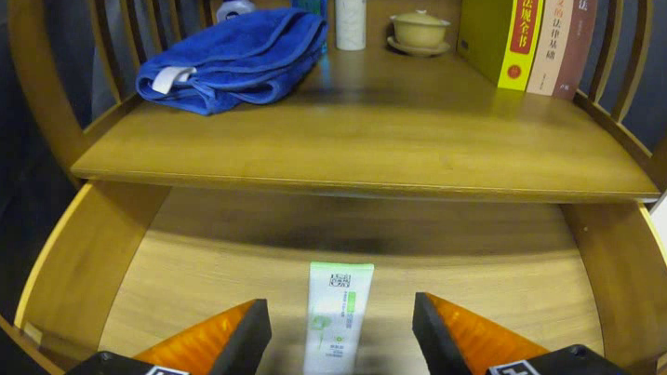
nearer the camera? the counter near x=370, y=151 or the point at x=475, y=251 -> counter near x=370, y=151
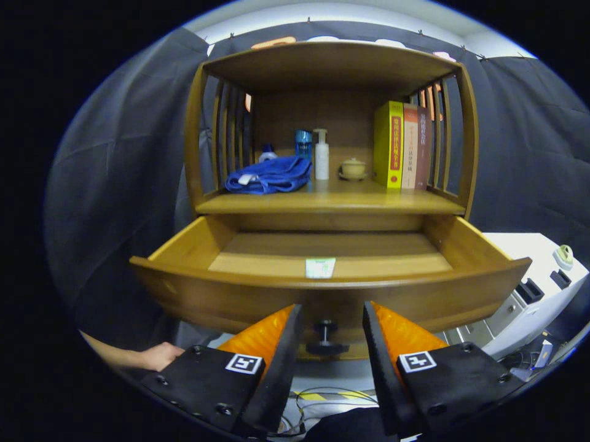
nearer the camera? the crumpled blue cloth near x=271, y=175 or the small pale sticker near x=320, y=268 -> small pale sticker
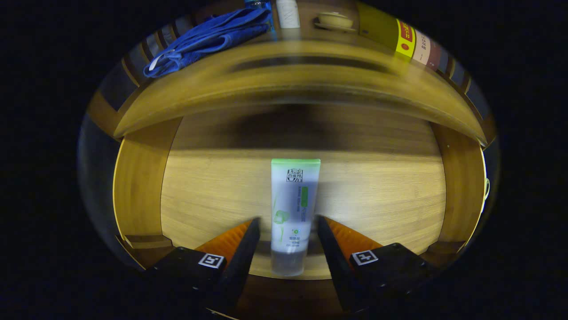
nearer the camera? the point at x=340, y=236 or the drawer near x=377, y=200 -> point at x=340, y=236
